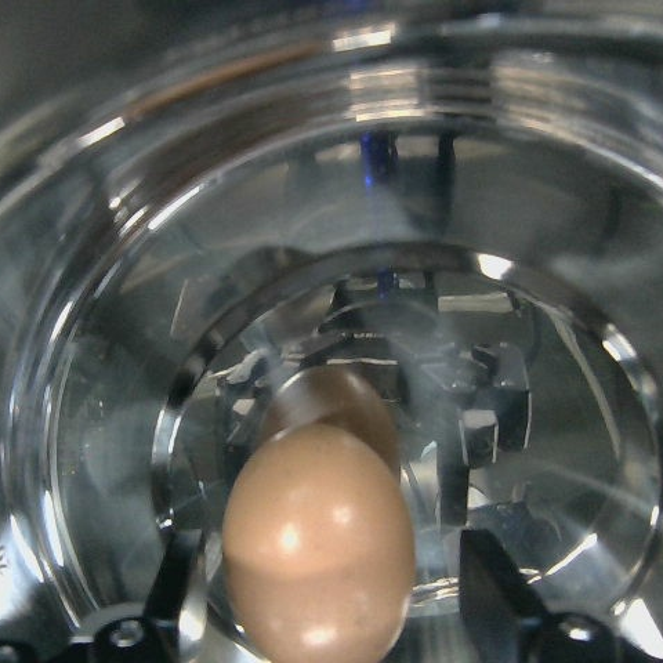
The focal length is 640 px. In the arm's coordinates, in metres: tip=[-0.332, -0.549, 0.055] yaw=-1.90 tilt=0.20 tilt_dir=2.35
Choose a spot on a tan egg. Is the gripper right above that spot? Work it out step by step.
Tan egg: pixel (316, 544)
Going straight down, the gripper lands at: (331, 517)
Gap right in the picture ≈ -0.003 m
Gap up in the picture ≈ 0.027 m (as if seen from straight overhead; perspective puts the point's pixel below the landing spot)
Picture right, in the arm's axes = (cos(yaw), sin(yaw)) = (cos(-1.90), sin(-1.90)) = (-0.323, -0.946)
Picture up, in the arm's axes = (-sin(yaw), cos(yaw)) = (0.946, -0.323)
Move = gap right · picture right + gap up · picture up = -0.003 · (-0.323, -0.946) + 0.027 · (0.946, -0.323) = (0.027, -0.006) m
New position = tip + move = (-0.332, -0.549) + (0.027, -0.006) = (-0.305, -0.555) m
Length of the move = √(0.027² + (-0.006)²) = 0.028 m
Lined up (within 0.02 m)? 0.028 ≥ 0.02, so no
